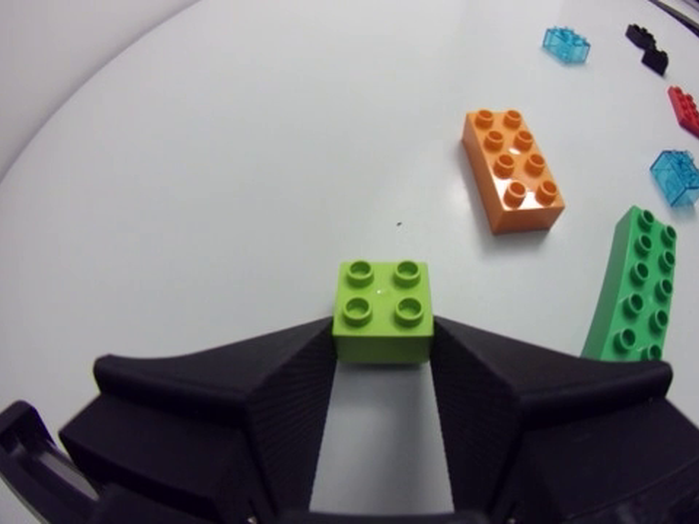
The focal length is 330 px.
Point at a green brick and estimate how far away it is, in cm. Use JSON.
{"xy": [385, 322], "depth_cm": 10.6}
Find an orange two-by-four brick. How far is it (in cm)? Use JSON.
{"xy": [523, 203], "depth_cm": 13.0}
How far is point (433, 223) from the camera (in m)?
0.148
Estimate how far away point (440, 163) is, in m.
0.166
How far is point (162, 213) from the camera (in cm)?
16.0
